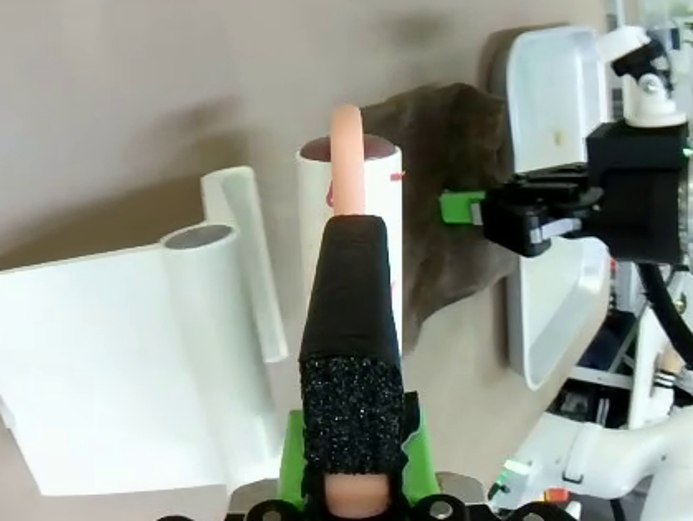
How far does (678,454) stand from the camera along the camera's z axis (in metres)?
0.781

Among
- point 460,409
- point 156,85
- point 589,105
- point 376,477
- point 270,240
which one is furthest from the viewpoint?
point 589,105

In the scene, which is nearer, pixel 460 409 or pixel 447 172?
pixel 447 172

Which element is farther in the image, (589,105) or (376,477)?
(589,105)

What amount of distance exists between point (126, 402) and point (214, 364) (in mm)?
47

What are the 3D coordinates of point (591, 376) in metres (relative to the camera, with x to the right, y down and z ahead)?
(0.915, 0.430, 2.091)

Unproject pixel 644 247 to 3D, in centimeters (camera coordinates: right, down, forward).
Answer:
(17.8, -0.7, 33.0)

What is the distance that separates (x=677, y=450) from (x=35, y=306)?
0.899 m

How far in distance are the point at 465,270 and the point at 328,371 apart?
36.8 cm

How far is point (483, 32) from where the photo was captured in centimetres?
48.0

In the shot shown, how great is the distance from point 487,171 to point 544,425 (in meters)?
0.608

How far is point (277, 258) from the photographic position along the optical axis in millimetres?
322

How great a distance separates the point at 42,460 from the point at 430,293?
29.7 centimetres

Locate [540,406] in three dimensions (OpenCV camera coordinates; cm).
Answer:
(24.4, 18.2, 71.6)

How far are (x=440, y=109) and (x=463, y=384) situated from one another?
0.249m

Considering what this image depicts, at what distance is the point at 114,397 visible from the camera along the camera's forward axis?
206 mm

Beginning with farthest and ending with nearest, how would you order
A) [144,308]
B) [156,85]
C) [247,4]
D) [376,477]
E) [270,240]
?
1. [270,240]
2. [247,4]
3. [156,85]
4. [144,308]
5. [376,477]

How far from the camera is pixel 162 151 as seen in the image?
0.256 metres

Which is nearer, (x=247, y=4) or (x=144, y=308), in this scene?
(x=144, y=308)

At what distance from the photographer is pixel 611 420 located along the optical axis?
220.3cm

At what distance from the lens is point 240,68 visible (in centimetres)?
28.4

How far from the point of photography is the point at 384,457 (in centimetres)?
11.1

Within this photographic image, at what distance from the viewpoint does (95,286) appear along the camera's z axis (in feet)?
0.628
